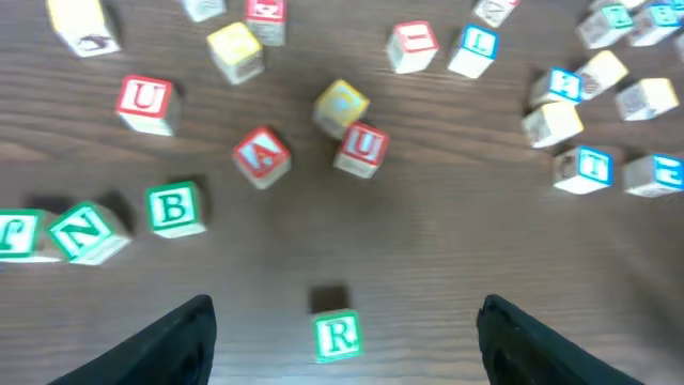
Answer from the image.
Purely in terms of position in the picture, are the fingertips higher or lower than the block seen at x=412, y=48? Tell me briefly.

In the picture, the fingertips appear lower than the block seen at x=412, y=48.

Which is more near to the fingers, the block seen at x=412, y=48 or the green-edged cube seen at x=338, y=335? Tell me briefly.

That's the green-edged cube.

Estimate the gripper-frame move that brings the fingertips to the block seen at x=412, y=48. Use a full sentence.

Shift 58 mm to the right, 53 mm up and 251 mm forward.

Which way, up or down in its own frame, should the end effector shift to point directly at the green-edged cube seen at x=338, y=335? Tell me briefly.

It's down.

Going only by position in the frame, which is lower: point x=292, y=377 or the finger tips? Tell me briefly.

In the frame, point x=292, y=377 appears lower than the finger tips.

